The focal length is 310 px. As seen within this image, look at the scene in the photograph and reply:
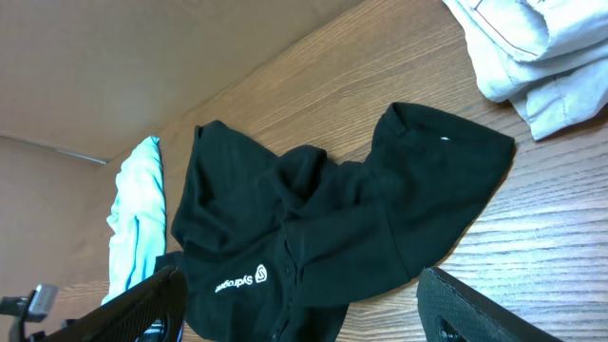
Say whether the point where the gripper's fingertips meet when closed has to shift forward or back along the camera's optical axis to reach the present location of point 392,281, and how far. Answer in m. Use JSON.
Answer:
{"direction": "forward", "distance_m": 0.191}

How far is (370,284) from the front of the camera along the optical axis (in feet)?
0.945

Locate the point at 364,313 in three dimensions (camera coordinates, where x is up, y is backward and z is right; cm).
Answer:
(-14.6, -31.1, 6.4)

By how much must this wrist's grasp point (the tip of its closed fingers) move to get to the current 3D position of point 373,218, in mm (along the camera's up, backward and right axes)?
(-12, -201, 70)

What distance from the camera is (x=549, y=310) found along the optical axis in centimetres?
22.7

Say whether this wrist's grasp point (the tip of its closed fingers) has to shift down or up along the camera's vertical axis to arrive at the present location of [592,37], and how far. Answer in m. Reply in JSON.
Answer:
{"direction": "up", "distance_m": 0.124}

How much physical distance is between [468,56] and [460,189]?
0.524 ft

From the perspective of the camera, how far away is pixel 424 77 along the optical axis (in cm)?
36.7

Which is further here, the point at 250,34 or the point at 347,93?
the point at 250,34

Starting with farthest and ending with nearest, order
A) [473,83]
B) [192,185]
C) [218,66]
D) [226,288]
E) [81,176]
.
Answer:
[81,176], [218,66], [192,185], [226,288], [473,83]

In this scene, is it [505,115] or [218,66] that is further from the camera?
[218,66]

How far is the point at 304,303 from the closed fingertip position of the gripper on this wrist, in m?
0.217

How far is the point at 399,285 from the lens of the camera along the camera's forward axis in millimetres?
285

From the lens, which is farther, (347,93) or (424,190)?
(347,93)

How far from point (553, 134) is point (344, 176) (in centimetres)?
19.2

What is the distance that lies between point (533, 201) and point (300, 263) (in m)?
0.214

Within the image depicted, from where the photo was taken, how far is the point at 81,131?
2.609 ft

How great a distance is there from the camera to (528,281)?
0.240 metres

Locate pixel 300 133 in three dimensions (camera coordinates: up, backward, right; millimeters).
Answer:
(54, -466, -1)

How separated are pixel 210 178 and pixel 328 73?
11.08 inches

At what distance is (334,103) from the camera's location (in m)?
0.445

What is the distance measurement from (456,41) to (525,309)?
0.935 feet

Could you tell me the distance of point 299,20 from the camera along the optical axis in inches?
20.72

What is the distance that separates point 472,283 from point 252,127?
1.342 ft

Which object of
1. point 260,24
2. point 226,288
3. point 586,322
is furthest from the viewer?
point 260,24

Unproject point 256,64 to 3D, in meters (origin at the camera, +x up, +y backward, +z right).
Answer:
(0.210, -0.612, -0.090)

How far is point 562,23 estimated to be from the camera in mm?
205
